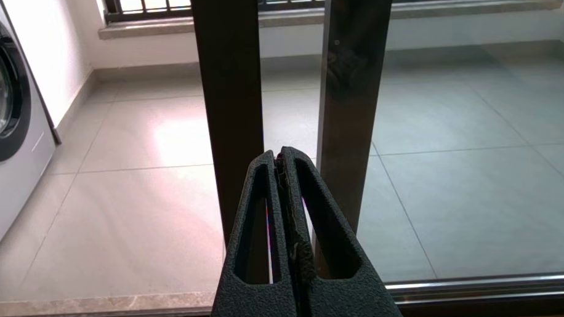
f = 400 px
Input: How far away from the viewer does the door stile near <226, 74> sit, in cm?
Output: 58.3 cm
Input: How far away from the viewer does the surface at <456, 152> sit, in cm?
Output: 168.9 cm
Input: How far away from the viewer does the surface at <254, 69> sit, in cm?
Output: 58.1 cm
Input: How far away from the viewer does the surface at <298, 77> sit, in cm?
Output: 220.6 cm
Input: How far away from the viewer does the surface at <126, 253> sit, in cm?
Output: 126.6 cm
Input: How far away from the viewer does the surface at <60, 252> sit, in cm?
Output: 126.7 cm
